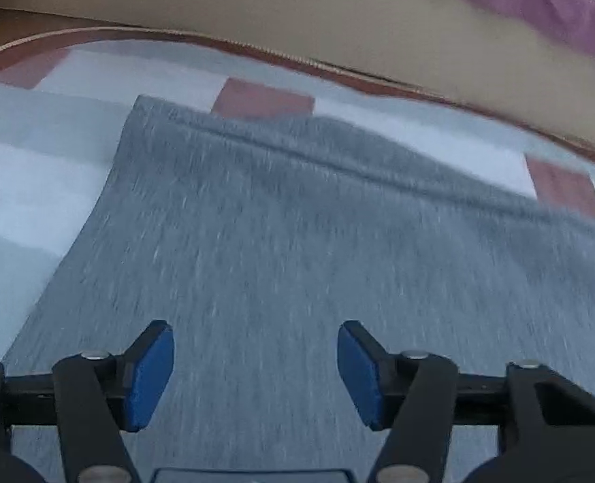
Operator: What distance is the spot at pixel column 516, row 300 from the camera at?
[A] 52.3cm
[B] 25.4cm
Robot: [B] 25.4cm
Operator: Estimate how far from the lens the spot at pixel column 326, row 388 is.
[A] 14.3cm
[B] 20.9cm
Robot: [B] 20.9cm
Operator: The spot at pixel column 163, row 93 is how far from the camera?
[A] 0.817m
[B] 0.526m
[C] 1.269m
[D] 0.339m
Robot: [D] 0.339m
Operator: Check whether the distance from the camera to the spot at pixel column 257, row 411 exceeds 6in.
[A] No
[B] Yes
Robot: [B] Yes
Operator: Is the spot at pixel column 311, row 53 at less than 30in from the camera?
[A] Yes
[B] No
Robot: [A] Yes
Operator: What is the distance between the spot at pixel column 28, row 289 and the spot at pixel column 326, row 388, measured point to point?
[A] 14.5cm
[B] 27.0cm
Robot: [A] 14.5cm
